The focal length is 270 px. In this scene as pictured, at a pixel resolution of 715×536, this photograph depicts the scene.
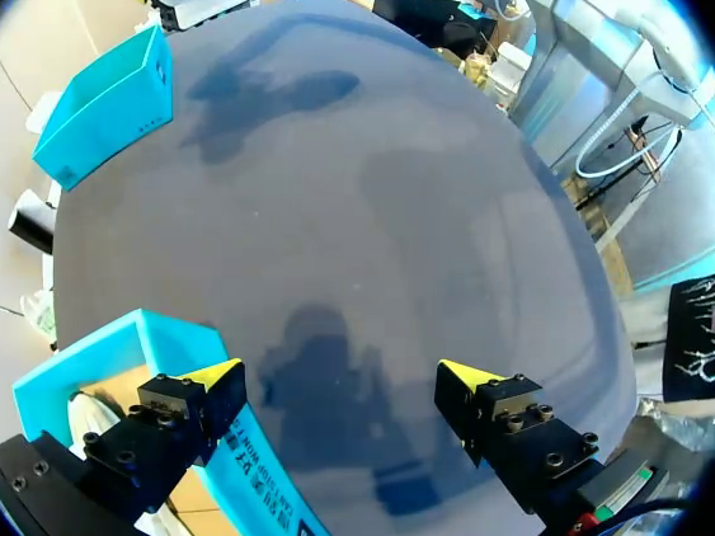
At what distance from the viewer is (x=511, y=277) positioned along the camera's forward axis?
335mm

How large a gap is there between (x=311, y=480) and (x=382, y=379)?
151 mm

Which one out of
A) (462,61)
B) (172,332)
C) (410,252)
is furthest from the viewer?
(462,61)

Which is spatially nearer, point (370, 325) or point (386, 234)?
point (370, 325)

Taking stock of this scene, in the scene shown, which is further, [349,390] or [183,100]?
[183,100]

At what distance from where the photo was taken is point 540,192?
39.5cm

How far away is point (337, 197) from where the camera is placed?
0.340 m

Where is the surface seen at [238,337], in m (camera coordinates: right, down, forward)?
(-0.133, 0.079, 0.275)

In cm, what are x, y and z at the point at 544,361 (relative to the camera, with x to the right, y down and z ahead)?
(27.3, 13.6, 30.4)

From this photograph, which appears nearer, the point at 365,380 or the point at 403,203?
the point at 365,380

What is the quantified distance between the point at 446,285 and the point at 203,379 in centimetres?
29.3

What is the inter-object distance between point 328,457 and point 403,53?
779 millimetres

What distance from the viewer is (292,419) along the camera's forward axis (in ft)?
0.836

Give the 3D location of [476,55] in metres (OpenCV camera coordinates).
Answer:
(0.988, -1.678, 1.479)

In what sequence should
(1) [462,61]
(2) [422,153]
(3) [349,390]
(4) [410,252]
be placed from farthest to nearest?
(1) [462,61] > (2) [422,153] > (4) [410,252] > (3) [349,390]

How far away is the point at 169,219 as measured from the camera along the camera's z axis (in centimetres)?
30.6

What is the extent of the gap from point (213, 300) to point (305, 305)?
111mm

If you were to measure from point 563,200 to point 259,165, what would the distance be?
1.797 feet

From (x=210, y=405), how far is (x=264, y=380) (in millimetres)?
216

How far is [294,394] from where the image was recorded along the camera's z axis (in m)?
0.264

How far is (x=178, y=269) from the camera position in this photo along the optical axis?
0.288 metres

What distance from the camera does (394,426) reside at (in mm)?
264

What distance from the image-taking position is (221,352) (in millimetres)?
255
